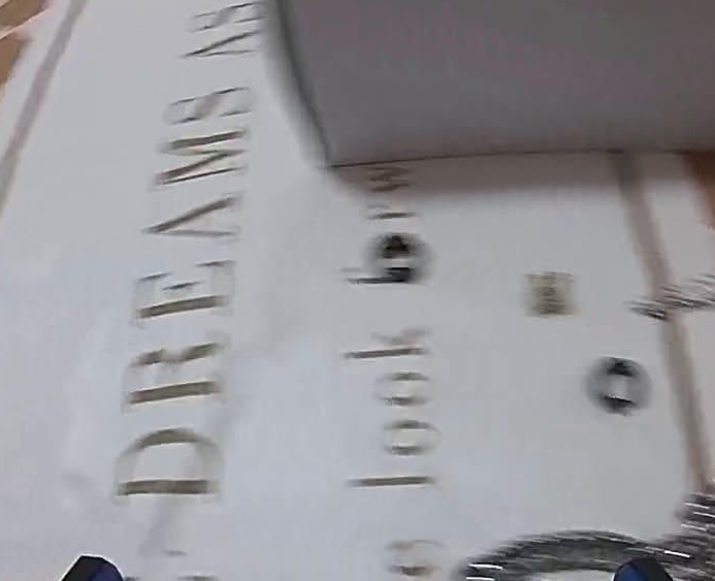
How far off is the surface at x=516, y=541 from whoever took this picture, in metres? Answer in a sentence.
Relative to the camera, the surface at x=516, y=541 sits at a depth of 0.138 metres.
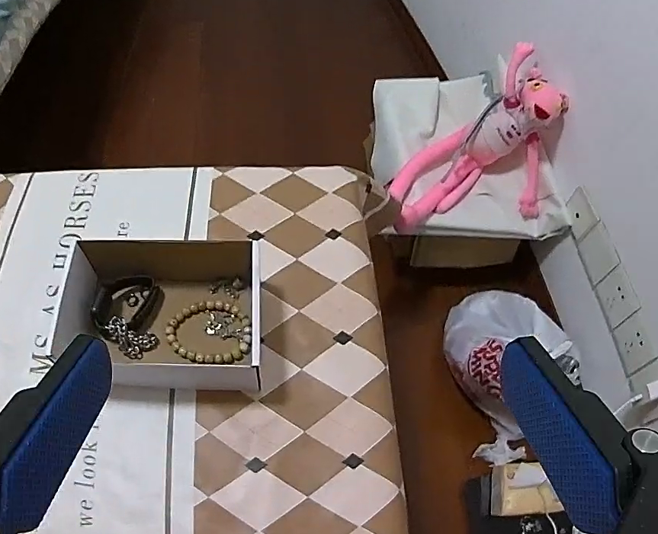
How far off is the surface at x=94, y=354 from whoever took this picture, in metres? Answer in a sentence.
Relative to the camera, the surface at x=94, y=354 sits at a depth of 0.102 metres.
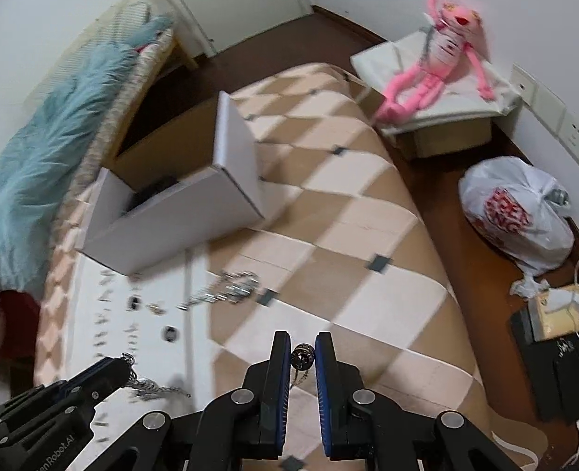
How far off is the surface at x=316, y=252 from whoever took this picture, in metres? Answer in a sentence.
Relative to the camera, the surface at x=316, y=252 sits at a depth of 0.213 metres.
